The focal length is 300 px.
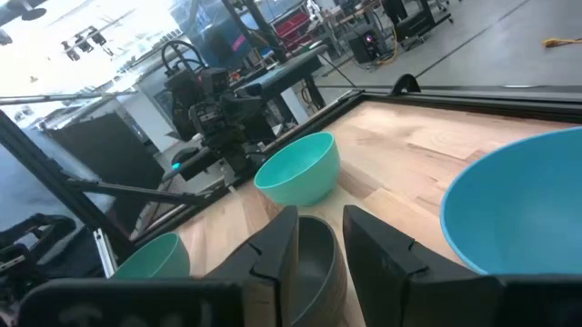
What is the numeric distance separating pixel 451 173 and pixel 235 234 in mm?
365

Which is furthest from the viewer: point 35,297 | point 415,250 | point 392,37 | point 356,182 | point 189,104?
point 392,37

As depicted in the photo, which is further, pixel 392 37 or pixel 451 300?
pixel 392 37

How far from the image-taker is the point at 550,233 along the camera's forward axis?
22.0 centimetres

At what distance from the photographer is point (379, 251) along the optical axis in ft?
0.237

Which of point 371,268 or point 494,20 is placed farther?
point 494,20

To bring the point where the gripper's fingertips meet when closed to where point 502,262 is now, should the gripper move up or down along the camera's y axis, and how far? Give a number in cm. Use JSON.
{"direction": "down", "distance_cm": 5.3}

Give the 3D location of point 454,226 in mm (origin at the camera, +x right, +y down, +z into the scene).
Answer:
(116, 44, 210)

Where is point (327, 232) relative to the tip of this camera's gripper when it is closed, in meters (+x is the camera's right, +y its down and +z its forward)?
(0.025, 0.049, 0.187)

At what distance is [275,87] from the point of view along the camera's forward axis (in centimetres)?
109.7

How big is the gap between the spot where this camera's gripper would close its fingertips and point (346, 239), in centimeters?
1.3

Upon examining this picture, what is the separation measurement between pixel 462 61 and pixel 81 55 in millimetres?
4447

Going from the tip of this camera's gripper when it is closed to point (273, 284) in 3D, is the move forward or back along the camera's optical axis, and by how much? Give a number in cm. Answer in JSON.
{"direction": "back", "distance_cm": 5.2}

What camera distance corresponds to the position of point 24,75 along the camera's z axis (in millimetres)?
3474

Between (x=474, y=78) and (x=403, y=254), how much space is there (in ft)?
9.773

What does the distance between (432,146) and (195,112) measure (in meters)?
0.413

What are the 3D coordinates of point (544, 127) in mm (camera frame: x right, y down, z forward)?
(293, -43, 341)

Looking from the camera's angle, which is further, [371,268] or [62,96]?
[62,96]

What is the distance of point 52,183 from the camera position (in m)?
0.680

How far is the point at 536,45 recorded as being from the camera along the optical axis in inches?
94.13

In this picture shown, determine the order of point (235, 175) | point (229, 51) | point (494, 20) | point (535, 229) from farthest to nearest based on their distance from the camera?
point (494, 20) → point (229, 51) → point (235, 175) → point (535, 229)

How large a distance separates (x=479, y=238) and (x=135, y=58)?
15.170 feet

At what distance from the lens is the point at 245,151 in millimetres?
755

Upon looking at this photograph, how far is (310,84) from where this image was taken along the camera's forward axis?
4.847ft

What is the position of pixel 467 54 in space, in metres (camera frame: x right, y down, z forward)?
(1.790, -1.122, 2.993)

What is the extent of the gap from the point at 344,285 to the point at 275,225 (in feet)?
0.672

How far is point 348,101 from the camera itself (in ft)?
2.604
